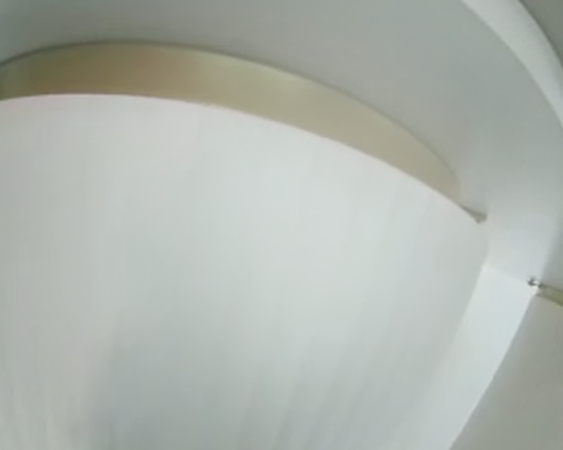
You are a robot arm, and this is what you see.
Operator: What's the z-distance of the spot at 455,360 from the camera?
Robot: It's about 74.6 centimeters away.
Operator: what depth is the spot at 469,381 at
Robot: Roughly 76.2 centimeters from the viewpoint.
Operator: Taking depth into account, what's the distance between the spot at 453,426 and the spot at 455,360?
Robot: It comes to 26.4 centimeters.
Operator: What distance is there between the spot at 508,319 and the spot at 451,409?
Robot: 31.7 centimeters
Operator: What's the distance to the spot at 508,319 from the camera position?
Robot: Looks like 72.8 centimeters.
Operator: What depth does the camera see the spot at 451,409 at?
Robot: Its depth is about 77.6 centimeters.
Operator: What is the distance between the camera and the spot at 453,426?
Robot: About 78.6 centimeters from the camera.
